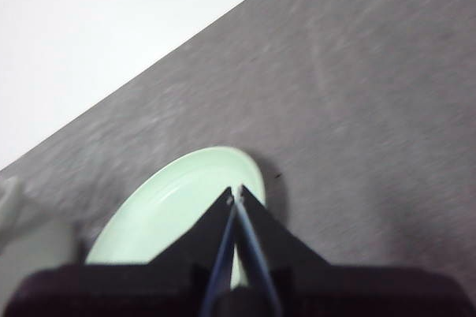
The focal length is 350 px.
approach-axis distance from the gripper tips to the plate near <176, 211> (cm) = 18.6
TCP correction for the plate near <176, 211> (cm; positive means right and up) = -6.0, -13.6
